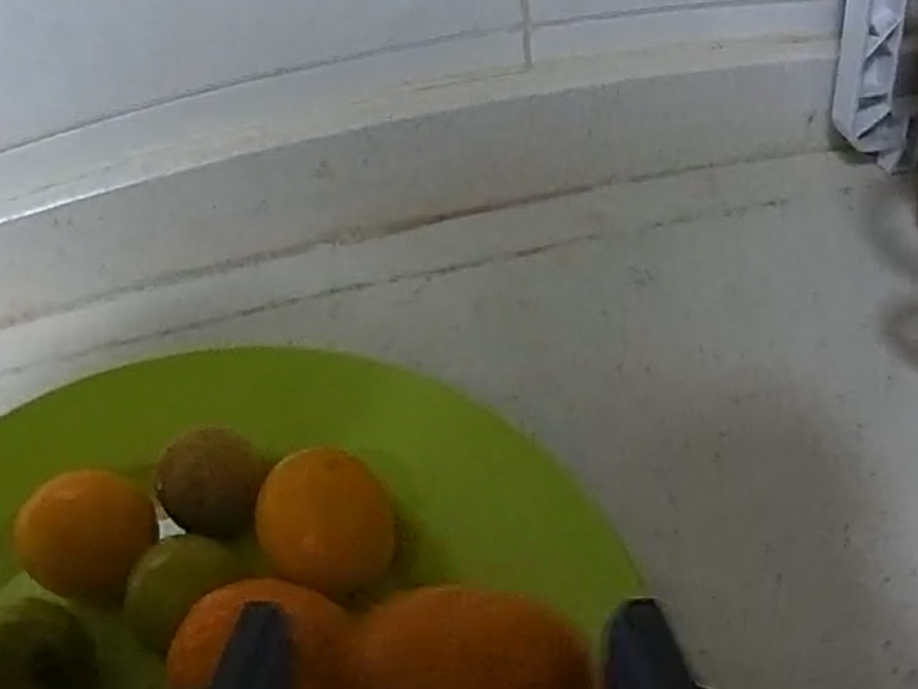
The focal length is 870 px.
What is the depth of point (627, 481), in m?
0.223
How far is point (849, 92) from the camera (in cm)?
29.0
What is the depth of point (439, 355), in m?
0.266
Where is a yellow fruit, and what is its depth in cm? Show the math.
Location: (324, 509)
Edge pixels: (259, 492), (395, 546)
Apparent span = sqrt((395 - 259)^2 + (546 - 492)^2) = 146 px
True span: about 3.3 cm
Distance from the camera = focal length * true span / apparent span = 870 * 3.3 / 146 = 19.7 cm
